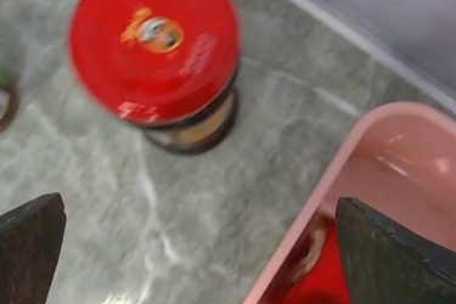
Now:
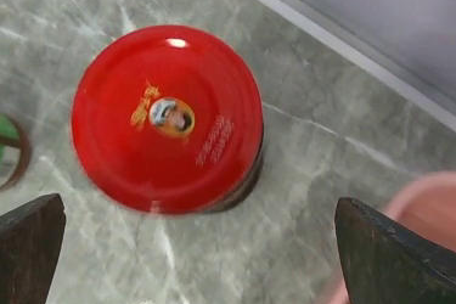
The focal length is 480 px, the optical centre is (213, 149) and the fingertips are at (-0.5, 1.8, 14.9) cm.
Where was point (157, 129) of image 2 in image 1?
[146, 45]
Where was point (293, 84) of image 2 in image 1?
[267, 39]
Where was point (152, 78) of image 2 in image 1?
[144, 0]
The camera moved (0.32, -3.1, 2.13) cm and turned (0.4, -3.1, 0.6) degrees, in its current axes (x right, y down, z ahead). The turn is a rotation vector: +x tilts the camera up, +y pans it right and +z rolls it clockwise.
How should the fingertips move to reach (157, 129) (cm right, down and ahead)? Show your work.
In image 1: (146, 45)
Lens distortion: small
Corrected for the turn = (146, 45) rotated by (-0.4, 3.1, -0.6) degrees = (171, 50)
Disparity in y = 50 − 129 = -79 px
Pixels from centre = 50 − 149 = -99 px
Depth = (focal length × move down − pixels from centre × move ahead) / disparity = (480 × (-3.1) − (-99) × 2.13) / (-79) = (-1488 − (-210.87)) / (-79) = -1277.13 / (-79) = 16.2 cm
Right of the camera = (x − centre x) × depth / focal length = (157 − 213) × 16.2 / 480 = -1.9 cm
Down from the camera = (y − centre y) × depth / focal length = (129 − 149) × 16.2 / 480 = -0.7 cm
Offset = (right, down, depth) − fingertips = (-1.9, -0.7, 16.2) − (-0.5, 1.8, 14.9) = (-1.4, -2.5, 1.3) cm
Between the fingers? no
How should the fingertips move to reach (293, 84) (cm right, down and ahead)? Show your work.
In image 1: (267, 39)
Lens distortion: small
Corrected for the turn = (267, 39) rotated by (-0.4, 3.1, -0.6) degrees = (292, 41)
Disparity in y = 41 − 84 = -43 px
Pixels from centre = 41 − 149 = -108 px
Depth = (focal length × move down − pixels from centre × move ahead) / disparity = (480 × (-3.1) − (-108) × 2.13) / (-43) = (-1488 − (-230.04)) / (-43) = -1257.96 / (-43) = 29.3 cm
Right of the camera = (x − centre x) × depth / focal length = (293 − 213) × 29.3 / 480 = 4.9 cm
Down from the camera = (y − centre y) × depth / focal length = (84 − 149) × 29.3 / 480 = -4.0 cm
Offset = (right, down, depth) − fingertips = (4.9, -4.0, 29.3) − (-0.5, 1.8, 14.9) = (5.4, -5.8, 14.4) cm
Between the fingers? no
